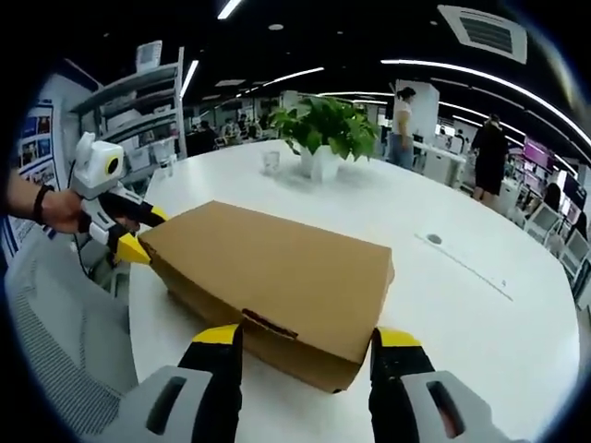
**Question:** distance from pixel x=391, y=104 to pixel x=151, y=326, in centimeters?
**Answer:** Roughly 634.4 centimeters.

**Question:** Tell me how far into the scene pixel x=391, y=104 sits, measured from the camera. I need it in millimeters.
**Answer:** Its depth is about 4290 millimeters.

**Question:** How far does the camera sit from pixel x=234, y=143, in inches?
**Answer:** Estimated at 177.0 inches.

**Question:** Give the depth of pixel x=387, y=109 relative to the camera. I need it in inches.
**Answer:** It's 175.5 inches away.

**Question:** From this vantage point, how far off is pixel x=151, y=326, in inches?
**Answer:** Around 7.9 inches.

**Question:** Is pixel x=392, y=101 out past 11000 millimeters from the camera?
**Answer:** No

